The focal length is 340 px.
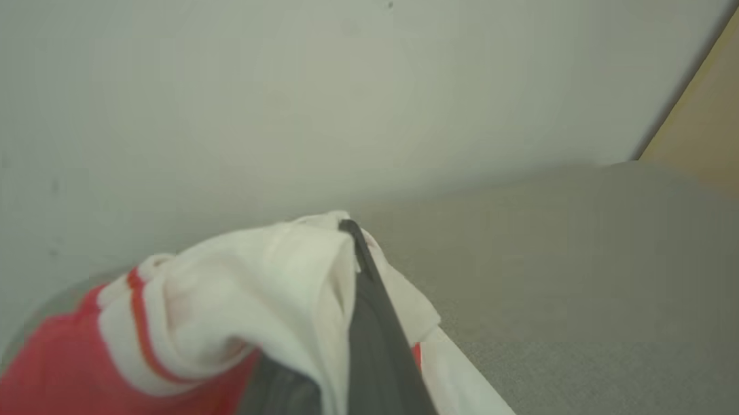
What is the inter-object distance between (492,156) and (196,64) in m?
0.416

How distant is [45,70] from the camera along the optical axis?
255 millimetres

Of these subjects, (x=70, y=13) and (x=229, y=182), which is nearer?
(x=70, y=13)

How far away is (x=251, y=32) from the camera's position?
0.303 m

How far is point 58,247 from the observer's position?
33.9 centimetres

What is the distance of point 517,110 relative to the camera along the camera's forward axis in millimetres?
485

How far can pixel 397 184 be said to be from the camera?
0.483m

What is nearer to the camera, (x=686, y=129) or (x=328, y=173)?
(x=328, y=173)

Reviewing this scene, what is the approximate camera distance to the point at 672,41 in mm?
528

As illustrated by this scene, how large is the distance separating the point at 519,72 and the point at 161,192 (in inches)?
18.31

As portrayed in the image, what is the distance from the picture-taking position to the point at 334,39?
1.103 feet

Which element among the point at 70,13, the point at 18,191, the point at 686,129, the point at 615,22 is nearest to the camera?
the point at 70,13

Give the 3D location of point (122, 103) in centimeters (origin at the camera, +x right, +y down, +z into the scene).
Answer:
(-22.8, -9.7, 29.2)

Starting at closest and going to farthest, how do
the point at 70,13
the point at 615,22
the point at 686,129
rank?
1. the point at 70,13
2. the point at 615,22
3. the point at 686,129

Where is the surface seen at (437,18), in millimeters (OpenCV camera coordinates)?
(73, -202, 364)

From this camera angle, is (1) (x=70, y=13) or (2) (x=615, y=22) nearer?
(1) (x=70, y=13)

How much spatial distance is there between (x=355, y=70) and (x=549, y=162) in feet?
1.298

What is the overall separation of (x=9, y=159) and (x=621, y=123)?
0.846 metres

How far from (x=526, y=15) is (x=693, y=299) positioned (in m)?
0.346

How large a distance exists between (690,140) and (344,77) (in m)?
0.725

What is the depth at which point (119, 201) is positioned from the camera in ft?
1.115

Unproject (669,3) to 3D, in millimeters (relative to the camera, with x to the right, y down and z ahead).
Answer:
(425, -291, 477)

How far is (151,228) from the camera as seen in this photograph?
373 mm
